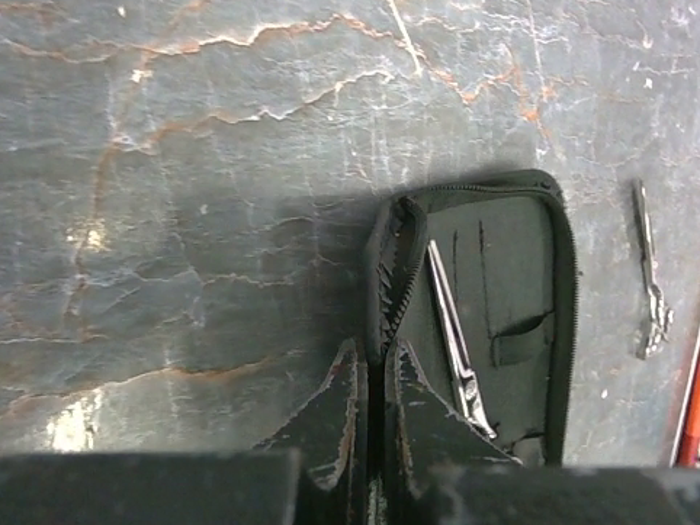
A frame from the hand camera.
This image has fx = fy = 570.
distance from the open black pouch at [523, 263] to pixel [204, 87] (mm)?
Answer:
Between the open black pouch at [523, 263] and pixel [204, 87], the distance is 171 mm.
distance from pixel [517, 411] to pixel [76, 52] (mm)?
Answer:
Between pixel [517, 411] and pixel [76, 52], the distance is 240 mm.
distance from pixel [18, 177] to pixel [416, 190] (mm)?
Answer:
Between pixel [18, 177] and pixel [416, 190], the distance is 128 mm.
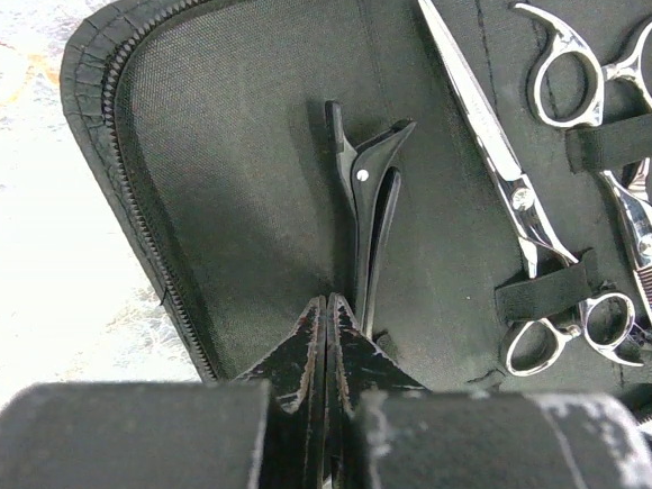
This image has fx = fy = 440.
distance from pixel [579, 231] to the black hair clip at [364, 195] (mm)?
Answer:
Between pixel [579, 231] and the black hair clip at [364, 195], the distance is 97 mm.
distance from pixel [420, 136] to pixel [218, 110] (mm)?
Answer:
Between pixel [420, 136] and pixel [218, 110], the distance is 66 mm.
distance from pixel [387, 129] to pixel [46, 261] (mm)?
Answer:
Between pixel [387, 129] and pixel [46, 261], the distance is 110 mm.
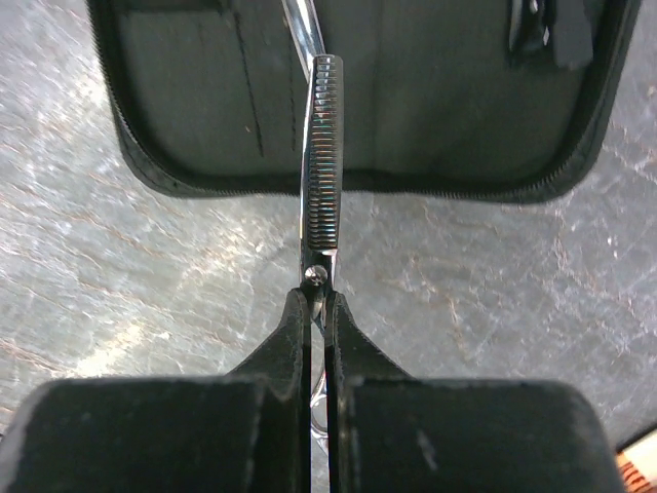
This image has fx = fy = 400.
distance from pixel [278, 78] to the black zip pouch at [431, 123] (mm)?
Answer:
Between pixel [278, 78] and the black zip pouch at [431, 123], the distance is 69 mm.
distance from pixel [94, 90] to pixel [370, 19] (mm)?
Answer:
Between pixel [94, 90] and pixel [370, 19], the distance is 118 mm.
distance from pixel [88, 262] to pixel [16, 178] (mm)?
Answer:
Between pixel [88, 262] and pixel [16, 178], the distance is 48 mm.
